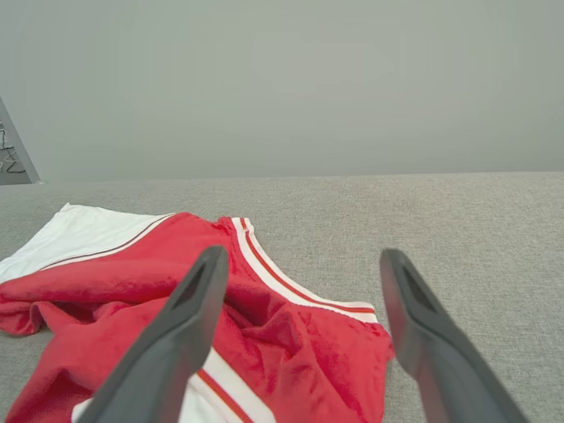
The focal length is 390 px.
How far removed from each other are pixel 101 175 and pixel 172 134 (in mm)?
210

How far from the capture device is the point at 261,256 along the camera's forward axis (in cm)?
30.1

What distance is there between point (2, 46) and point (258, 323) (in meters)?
0.794

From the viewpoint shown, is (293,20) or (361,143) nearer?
(293,20)

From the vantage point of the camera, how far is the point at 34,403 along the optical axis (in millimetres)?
177

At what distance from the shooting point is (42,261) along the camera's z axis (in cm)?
33.0

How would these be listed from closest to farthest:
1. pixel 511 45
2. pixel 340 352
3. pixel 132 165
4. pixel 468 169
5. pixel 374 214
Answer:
pixel 340 352, pixel 374 214, pixel 511 45, pixel 468 169, pixel 132 165

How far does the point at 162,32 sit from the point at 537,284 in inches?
24.23

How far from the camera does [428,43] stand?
54.5cm

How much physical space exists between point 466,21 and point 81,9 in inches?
23.29

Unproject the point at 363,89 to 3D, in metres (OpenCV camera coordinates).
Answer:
(0.126, -0.188, 0.598)

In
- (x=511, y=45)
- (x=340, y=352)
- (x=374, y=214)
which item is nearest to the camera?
(x=340, y=352)

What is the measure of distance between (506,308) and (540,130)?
1.478 ft

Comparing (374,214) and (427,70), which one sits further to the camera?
(427,70)

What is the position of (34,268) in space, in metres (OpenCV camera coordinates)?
(-0.205, 0.047, 0.317)

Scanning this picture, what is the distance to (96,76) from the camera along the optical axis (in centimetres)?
68.9

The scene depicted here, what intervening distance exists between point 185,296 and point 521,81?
0.620 meters

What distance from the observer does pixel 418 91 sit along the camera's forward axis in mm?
582

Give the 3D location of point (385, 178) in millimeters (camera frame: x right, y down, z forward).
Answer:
(119, -37, 442)

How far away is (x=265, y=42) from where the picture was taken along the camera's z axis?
1.947ft

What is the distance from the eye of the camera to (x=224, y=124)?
2.236 feet

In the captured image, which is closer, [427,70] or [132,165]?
[427,70]

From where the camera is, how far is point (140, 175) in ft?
2.586
